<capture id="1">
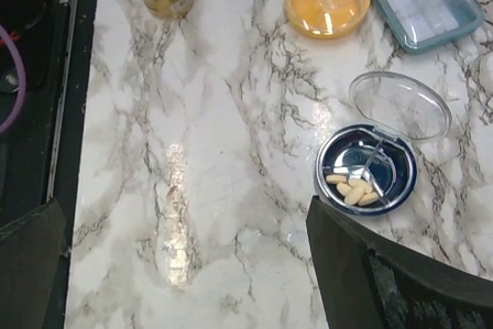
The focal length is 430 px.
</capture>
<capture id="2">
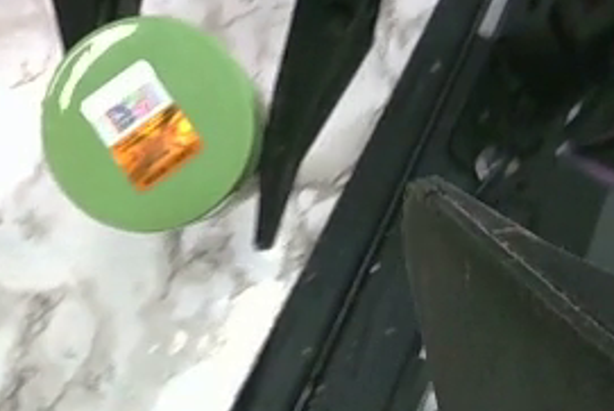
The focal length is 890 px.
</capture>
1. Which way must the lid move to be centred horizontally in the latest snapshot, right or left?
right
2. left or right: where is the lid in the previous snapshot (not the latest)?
right
